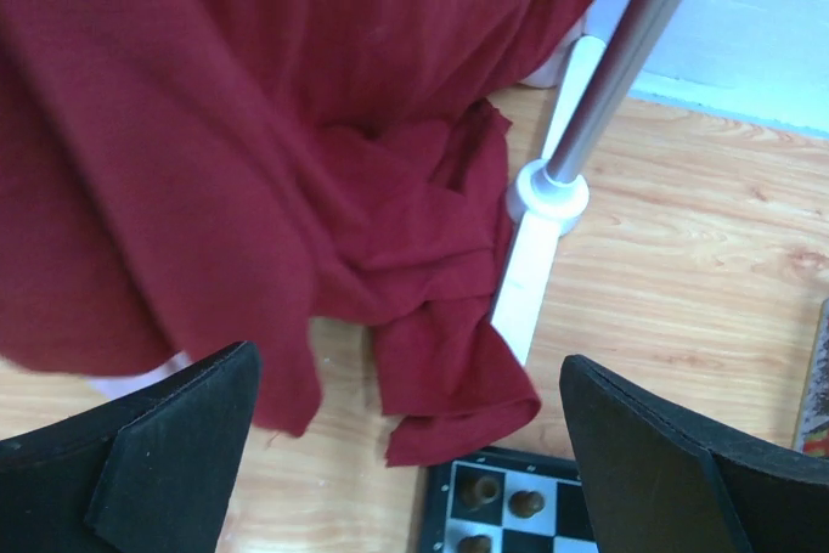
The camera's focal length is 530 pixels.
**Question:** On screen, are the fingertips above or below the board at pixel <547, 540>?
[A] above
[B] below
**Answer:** [A]

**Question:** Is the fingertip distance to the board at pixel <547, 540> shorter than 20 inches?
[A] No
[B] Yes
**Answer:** [B]

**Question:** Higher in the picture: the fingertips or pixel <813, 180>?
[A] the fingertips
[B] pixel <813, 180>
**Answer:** [B]

